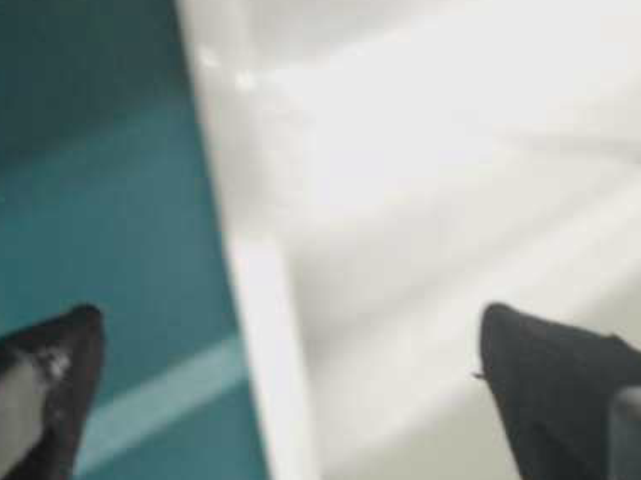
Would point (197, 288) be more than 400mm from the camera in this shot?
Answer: No
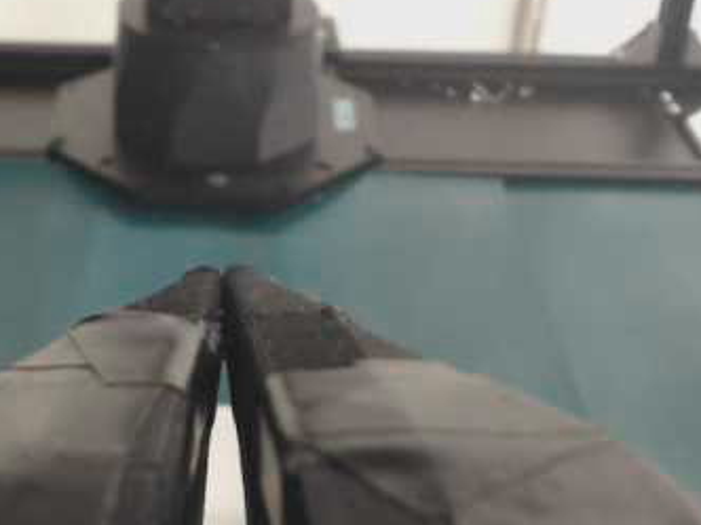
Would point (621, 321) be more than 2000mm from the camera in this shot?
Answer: No
